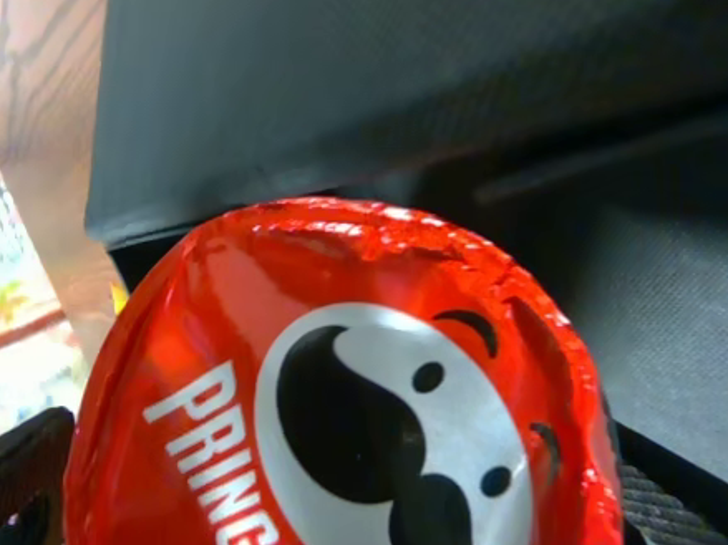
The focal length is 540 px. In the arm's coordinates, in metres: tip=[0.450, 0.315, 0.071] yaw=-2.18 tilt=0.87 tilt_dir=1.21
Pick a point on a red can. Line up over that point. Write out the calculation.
Red can: at (342, 400)
Going straight down, the gripper lands at: (305, 448)
Error right in the image ≈ 0.007 m
Error up in the image ≈ 0.020 m
Image right, in the arm's axes = (cos(yaw), sin(yaw)) = (cos(-2.18), sin(-2.18)) = (-0.572, -0.820)
Image up, in the arm's axes = (-sin(yaw), cos(yaw)) = (0.820, -0.572)
Move = error right · image right + error up · image up = 0.007 · (-0.572, -0.820) + 0.020 · (0.820, -0.572) = (0.012, -0.017) m
Target = tip + move = (0.450, 0.315) + (0.012, -0.017) = (0.462, 0.298) m
Distance to move = √(0.012² + (-0.017)²) = 0.021 m
Lined up to begin with (within 0.02 m)? 0.021 ≥ 0.02, so no
